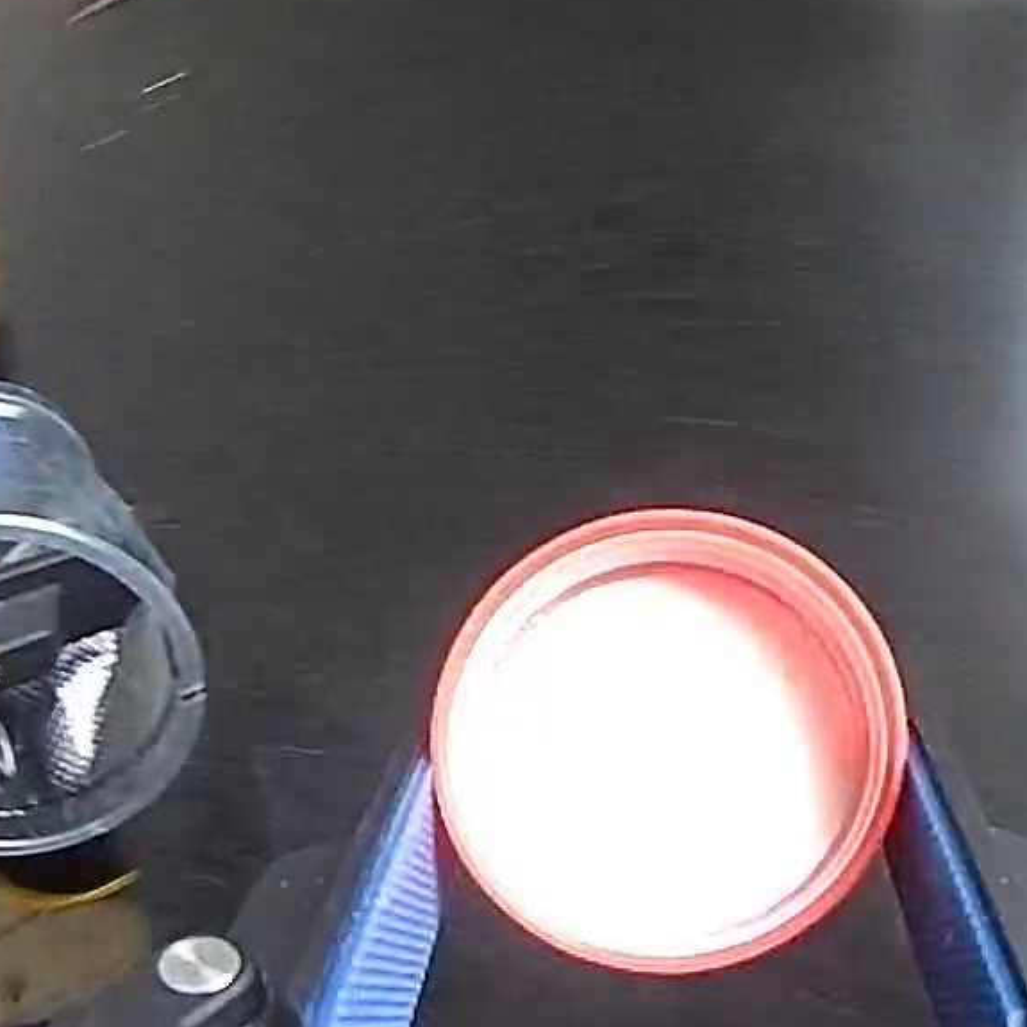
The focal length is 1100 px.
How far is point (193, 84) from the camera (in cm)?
37.9
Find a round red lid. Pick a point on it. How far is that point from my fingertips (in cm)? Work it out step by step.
Where the fingertips would meet: pixel (682, 788), depth ≈ 12.9 cm
Round red lid: pixel (667, 745), depth ≈ 12.0 cm
Ahead = object depth − fingertip depth = 12.0 − 12.9 = -0.9 cm
Right of the fingertips ≈ -0.2 cm
Down from the fingertips ≈ -0.8 cm
Total distance = √(ahead² + right² + down²) = √((-0.9)² + (-0.2)² + (-0.8)²) = 1.2 cm
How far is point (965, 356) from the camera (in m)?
0.260
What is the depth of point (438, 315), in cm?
29.6
